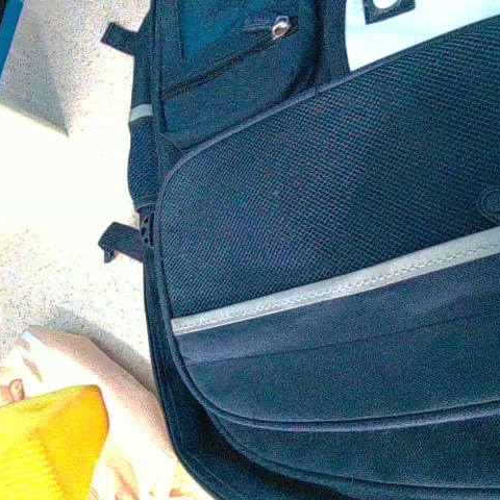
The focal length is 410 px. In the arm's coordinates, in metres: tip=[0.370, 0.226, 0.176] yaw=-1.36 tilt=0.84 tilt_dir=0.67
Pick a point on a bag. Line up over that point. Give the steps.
Bag: at (392, 244)
Spot straight below the gripper: (392, 388)
Offset right in the picture ≈ 0.005 m
Offset up in the picture ≈ 0.057 m
Picture right, in the arm's axes = (cos(yaw), sin(yaw)) = (cos(-1.36), sin(-1.36)) = (0.209, -0.978)
Picture up, in the arm's axes = (-sin(yaw), cos(yaw)) = (0.978, 0.209)
Move = offset right × picture right + offset up × picture up = 0.005 × (0.209, -0.978) + 0.057 × (0.978, 0.209) = (0.057, 0.007) m
Target = tip + move = (0.370, 0.226) + (0.057, 0.007) = (0.427, 0.233) m
Length of the move = √(0.057² + 0.007²) = 0.057 m
Lined up before moving (within 0.02 m)? 0.057 ≥ 0.02, so no
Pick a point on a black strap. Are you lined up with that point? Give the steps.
Black strap: at (121, 239)
Spot straight below the gripper: (392, 388)
Offset right in the picture ≈ -0.253 m
Offset up in the picture ≈ 0.121 m
Picture right, in the arm's axes = (cos(yaw), sin(yaw)) = (cos(-1.36), sin(-1.36)) = (0.209, -0.978)
Picture up, in the arm's axes = (-sin(yaw), cos(yaw)) = (0.978, 0.209)
Move = offset right × picture right + offset up × picture up = -0.253 × (0.209, -0.978) + 0.121 × (0.978, 0.209) = (0.065, 0.273) m
Target = tip + move = (0.370, 0.226) + (0.065, 0.273) = (0.435, 0.499) m
Length of the move = √(0.065² + 0.273²) = 0.281 m
Lined up (within 0.02 m)? 0.281 ≥ 0.02, so no
